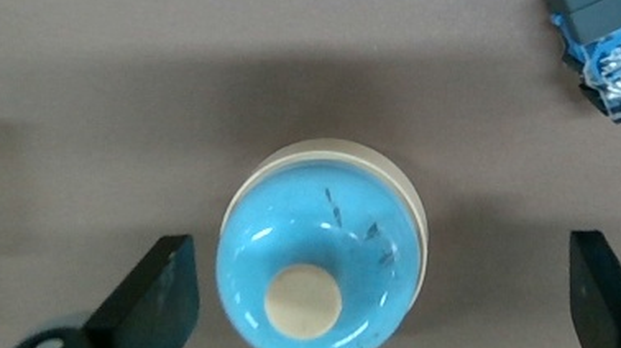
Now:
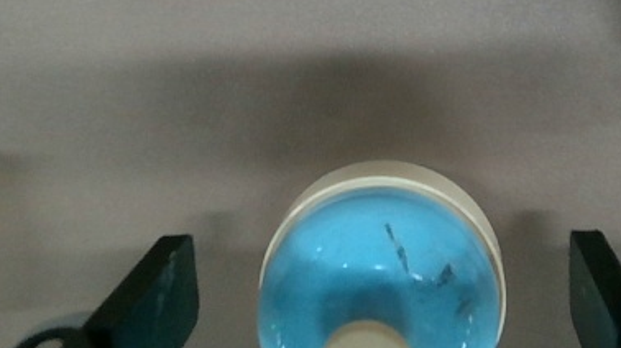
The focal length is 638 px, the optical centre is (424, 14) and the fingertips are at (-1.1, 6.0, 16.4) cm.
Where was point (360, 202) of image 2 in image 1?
[306, 171]
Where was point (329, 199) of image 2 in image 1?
[281, 168]
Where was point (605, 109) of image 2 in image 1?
[518, 103]
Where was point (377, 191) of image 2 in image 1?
[320, 162]
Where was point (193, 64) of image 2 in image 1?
[170, 50]
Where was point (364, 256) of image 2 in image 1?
[306, 214]
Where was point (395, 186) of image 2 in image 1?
[336, 159]
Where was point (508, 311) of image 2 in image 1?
[429, 266]
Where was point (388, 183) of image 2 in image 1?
[331, 156]
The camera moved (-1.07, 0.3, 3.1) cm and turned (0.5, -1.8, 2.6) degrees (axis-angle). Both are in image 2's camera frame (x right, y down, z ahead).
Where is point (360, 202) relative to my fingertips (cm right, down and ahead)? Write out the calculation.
In image 1: (306, 171)
Lens distortion: small
Without the rotation = (306, 171) rotated by (-0.5, 1.8, -2.6) degrees = (334, 181)
Parallax in x = 334 - 360 = -26 px
Pixels from centre = 334 - 424 = -90 px
Depth = (focal length * move right - pixels from centre * move ahead) / parallax = (638 * (-1.07) - (-90) * 3.1) / (-26) = (-682.66 - (-279)) / (-26) = -403.66 / (-26) = 15.5 cm
Right of the camera = (x - centre x) * depth / focal length = (360 - 424) * 15.5 / 638 = -1.6 cm
Down from the camera = (y - centre y) * depth / focal length = (202 - 14) * 15.5 / 638 = 4.6 cm
Offset = (right, down, depth) - fingertips = (-1.6, 4.6, 15.5) - (-1.1, 6.0, 16.4) = (-0.5, -1.4, -0.9) cm
Between the fingers? maybe
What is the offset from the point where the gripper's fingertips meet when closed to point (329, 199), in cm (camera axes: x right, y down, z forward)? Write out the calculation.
In image 1: (281, 168)
Lens distortion: small
Without the rotation = (281, 168) rotated by (-0.5, 1.8, -2.6) degrees = (309, 179)
Parallax in x = 309 - 329 = -20 px
Pixels from centre = 309 - 424 = -115 px
Depth = (focal length * move right - pixels from centre * move ahead) / parallax = (638 * (-1.07) - (-115) * 3.1) / (-20) = (-682.66 - (-356.5)) / (-20) = -326.16 / (-20) = 16.3 cm
Right of the camera = (x - centre x) * depth / focal length = (329 - 424) * 16.3 / 638 = -2.4 cm
Down from the camera = (y - centre y) * depth / focal length = (199 - 14) * 16.3 / 638 = 4.7 cm
Offset = (right, down, depth) - fingertips = (-2.4, 4.7, 16.3) - (-1.1, 6.0, 16.4) = (-1.3, -1.3, -0.1) cm
Between the fingers? maybe
